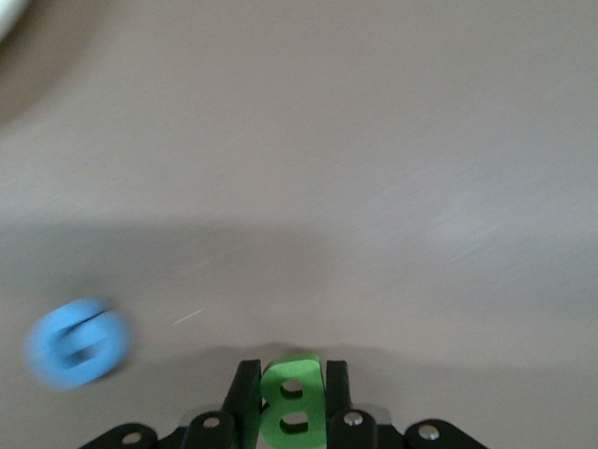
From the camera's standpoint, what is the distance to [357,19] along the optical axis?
189 millimetres

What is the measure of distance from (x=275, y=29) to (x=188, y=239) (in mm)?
97

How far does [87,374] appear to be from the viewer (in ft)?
0.584

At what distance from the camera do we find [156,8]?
19.0 cm

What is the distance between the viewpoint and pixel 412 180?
0.607 ft

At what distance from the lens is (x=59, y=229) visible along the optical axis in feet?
0.615

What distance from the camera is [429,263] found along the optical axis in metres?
0.183

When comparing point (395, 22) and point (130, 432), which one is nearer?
point (130, 432)

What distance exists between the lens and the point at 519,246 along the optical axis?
0.183 metres

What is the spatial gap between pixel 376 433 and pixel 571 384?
119 millimetres

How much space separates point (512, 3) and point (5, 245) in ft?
0.788

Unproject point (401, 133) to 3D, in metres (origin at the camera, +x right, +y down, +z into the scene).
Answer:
(0.044, -0.039, 0.186)

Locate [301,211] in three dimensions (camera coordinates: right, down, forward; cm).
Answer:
(0.1, -0.6, 18.6)

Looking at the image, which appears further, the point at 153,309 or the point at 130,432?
the point at 153,309

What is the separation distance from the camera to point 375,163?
186 millimetres

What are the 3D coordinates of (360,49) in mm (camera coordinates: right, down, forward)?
(27, -75, 188)

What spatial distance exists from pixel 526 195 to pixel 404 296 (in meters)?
0.069

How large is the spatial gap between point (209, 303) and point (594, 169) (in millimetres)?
175

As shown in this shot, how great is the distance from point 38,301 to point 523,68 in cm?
22.9

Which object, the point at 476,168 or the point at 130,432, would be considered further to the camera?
the point at 476,168

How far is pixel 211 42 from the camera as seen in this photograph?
0.621 feet
